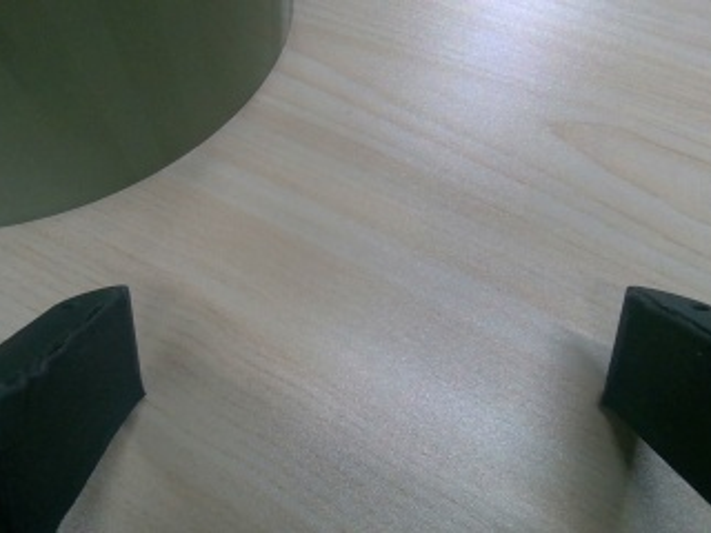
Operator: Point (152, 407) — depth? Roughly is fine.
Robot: 96mm
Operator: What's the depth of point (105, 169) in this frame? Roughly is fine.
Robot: 111mm
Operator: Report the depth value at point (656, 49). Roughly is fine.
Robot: 152mm
